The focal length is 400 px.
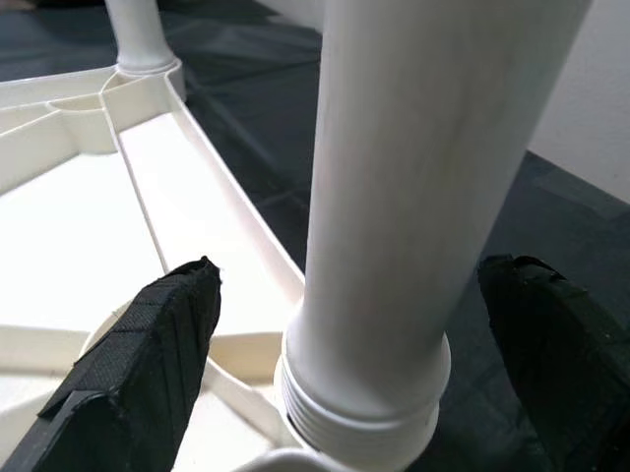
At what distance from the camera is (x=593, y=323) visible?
0.218 ft

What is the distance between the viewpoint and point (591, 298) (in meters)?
0.073

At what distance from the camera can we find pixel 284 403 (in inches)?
4.11

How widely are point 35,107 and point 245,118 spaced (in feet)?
0.459

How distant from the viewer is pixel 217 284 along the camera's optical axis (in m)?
0.103

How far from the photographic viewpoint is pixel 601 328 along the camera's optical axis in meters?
0.065

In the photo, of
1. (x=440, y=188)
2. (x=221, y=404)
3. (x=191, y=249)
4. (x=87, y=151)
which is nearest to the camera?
(x=440, y=188)

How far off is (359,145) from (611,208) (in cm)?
25.6

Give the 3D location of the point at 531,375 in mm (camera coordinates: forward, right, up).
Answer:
(79, 45, -29)

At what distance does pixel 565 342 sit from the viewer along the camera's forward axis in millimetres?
69

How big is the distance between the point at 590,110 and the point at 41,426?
15.02 inches

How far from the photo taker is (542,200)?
24.4 centimetres

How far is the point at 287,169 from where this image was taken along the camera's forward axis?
10.12 inches

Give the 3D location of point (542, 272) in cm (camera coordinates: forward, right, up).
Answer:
(8.4, 5.0, -0.9)

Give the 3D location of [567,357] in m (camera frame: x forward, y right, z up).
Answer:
(0.068, 0.045, -0.022)

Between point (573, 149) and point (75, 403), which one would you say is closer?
point (75, 403)

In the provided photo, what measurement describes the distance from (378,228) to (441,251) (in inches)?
0.42

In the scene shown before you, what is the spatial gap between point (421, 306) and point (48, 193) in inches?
9.76

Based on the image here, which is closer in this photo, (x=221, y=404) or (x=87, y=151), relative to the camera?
(x=221, y=404)

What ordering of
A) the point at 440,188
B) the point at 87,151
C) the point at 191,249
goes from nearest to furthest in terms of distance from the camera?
the point at 440,188, the point at 191,249, the point at 87,151

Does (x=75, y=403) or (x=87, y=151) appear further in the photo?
(x=87, y=151)

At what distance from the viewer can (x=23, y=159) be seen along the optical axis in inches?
9.65

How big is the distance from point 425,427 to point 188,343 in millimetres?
61
